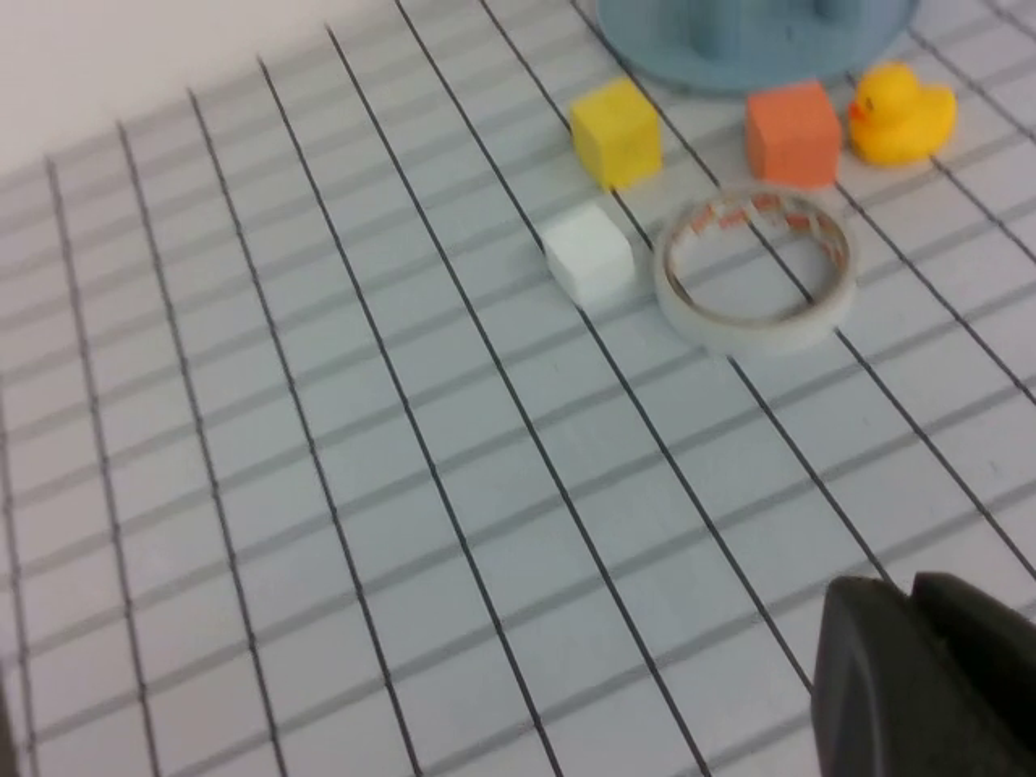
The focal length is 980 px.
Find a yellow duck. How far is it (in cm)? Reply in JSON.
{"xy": [900, 120], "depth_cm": 48.3}
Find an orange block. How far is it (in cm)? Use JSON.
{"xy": [793, 128], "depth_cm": 47.8}
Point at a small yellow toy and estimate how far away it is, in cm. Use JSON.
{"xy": [617, 133], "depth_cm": 50.0}
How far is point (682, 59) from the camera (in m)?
0.571
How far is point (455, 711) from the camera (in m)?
0.381
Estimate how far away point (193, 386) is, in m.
0.501
